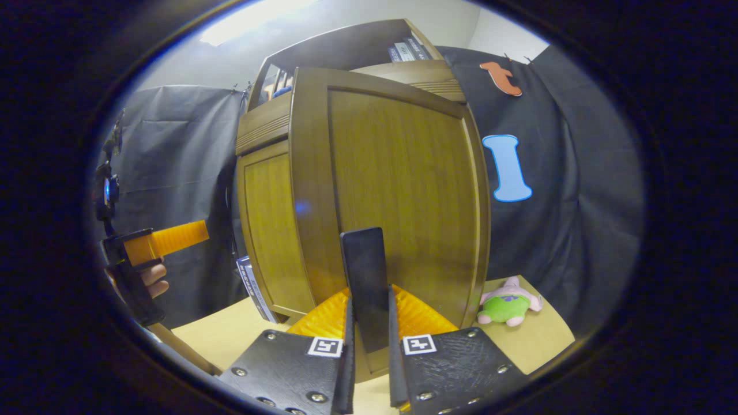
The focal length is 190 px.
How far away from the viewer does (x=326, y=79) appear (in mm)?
137

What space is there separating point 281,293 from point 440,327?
0.45m

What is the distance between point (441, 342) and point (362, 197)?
0.14 meters

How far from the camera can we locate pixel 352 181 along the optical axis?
0.535ft

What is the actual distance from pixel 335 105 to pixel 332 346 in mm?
208

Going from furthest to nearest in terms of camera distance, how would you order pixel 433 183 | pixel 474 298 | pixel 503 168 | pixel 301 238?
pixel 503 168 > pixel 474 298 > pixel 433 183 > pixel 301 238

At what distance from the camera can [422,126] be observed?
0.665 feet

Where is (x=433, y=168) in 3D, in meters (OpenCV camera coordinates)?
(0.079, -0.061, 0.213)

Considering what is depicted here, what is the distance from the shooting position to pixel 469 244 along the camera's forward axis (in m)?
0.25

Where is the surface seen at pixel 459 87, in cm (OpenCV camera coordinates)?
(16.5, -26.1, 23.6)

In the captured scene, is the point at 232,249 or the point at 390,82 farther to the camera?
the point at 232,249

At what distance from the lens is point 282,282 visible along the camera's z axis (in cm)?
38.8

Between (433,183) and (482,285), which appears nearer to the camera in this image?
(433,183)

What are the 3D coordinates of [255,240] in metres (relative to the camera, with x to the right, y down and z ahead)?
(-0.281, 0.080, 0.390)

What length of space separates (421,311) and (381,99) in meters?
0.23

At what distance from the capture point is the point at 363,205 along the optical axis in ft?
0.55

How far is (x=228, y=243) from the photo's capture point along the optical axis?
70.8 cm

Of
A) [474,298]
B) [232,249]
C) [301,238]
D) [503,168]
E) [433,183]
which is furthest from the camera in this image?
[232,249]

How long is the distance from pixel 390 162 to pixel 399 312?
153mm

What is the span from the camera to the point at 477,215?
255 millimetres

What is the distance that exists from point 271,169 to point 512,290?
28.33 inches

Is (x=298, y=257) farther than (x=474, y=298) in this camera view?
Yes

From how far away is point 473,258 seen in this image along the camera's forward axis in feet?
0.87
